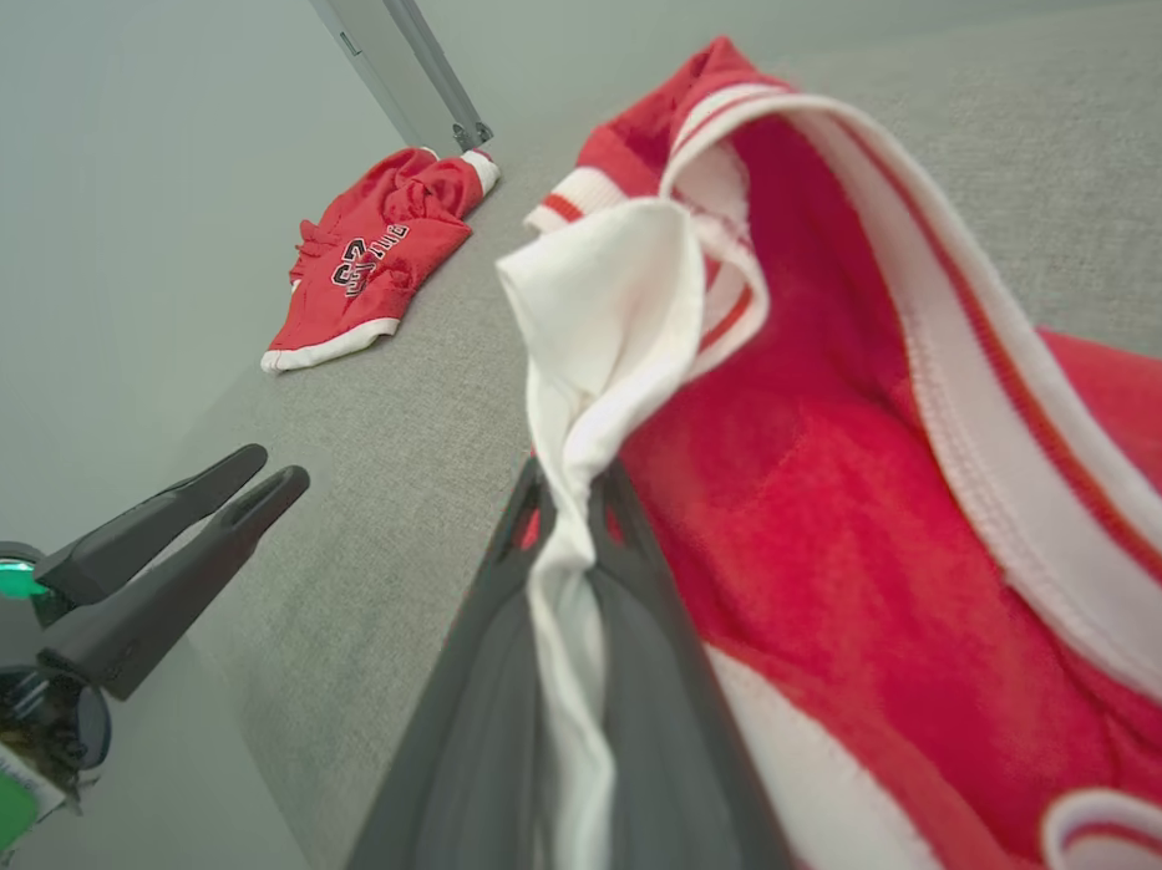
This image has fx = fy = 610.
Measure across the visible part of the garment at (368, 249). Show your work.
Actual size ≈ 19.4 cm
Opposite edges: (275, 371), (439, 158)
Size in pixels = √((439 − 275)² + (371 − 158)²) = 269 px
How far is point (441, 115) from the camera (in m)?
1.086
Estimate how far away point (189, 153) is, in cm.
80.2
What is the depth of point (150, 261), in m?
0.787
